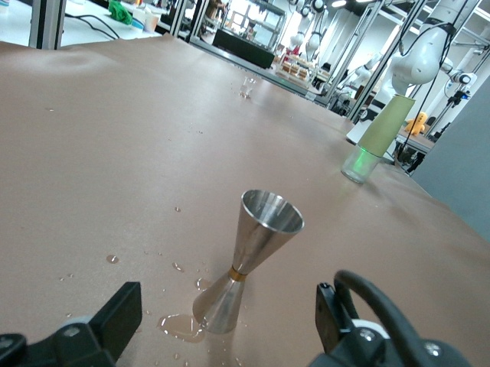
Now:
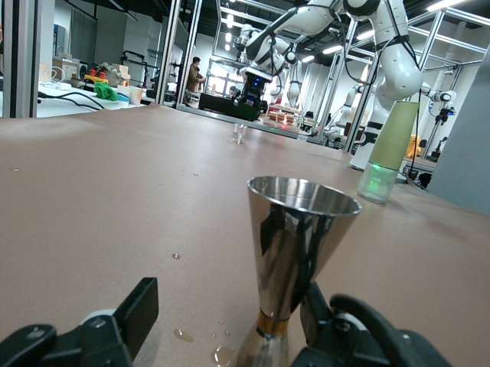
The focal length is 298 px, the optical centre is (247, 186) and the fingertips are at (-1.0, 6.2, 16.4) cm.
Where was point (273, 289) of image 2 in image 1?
[239, 255]
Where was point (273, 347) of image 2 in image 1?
[235, 287]
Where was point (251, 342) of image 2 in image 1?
[222, 281]
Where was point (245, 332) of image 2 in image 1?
[219, 273]
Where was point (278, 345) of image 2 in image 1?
[238, 286]
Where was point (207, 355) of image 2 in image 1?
[192, 282]
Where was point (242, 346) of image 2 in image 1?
[215, 282]
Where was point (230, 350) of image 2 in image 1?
[207, 282]
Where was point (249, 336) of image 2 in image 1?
[222, 278]
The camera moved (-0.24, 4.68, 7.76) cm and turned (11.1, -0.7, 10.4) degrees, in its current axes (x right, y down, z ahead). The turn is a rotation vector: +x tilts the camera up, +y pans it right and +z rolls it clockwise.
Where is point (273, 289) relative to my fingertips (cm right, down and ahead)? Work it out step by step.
In image 1: (239, 255)
Lens distortion: small
With the camera's turn undone = (239, 255) rotated by (-11.1, 0.7, -10.4) degrees = (261, 319)
Disparity in y = 319 - 289 = 30 px
Pixels from centre = 319 - 186 = 133 px
Depth = (focal length * move down - pixels from centre * move ahead) / disparity = (298 * 4.68 - 133 * 7.76) / 30 = (1394.64 - 1032.08) / 30 = 362.56 / 30 = 12.1 cm
Right of the camera = (x - centre x) * depth / focal length = (273 - 247) * 12.1 / 298 = 1.1 cm
Down from the camera = (y - centre y) * depth / focal length = (289 - 186) * 12.1 / 298 = 4.2 cm
Offset = (right, down, depth) - fingertips = (1.1, 4.2, 12.1) - (-1.0, 6.2, 16.4) = (2.1, -2.0, -4.3) cm
Would closing now pinch that exact spot? no
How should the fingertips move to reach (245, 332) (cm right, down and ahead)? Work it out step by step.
In image 1: (219, 273)
Lens distortion: small, but the shift is too small to rely on once the turn is undone
Depth by eye: about 20.4 cm
Right of the camera = (x - centre x) * depth / focal length = (245 - 247) * 20.4 / 298 = -0.1 cm
Down from the camera = (y - centre y) * depth / focal length = (332 - 186) * 20.4 / 298 = 10.0 cm
Offset = (right, down, depth) - fingertips = (-0.1, 10.0, 20.4) - (-1.0, 6.2, 16.4) = (0.9, 3.8, 4.0) cm
Would closing now pinch that exact spot? no
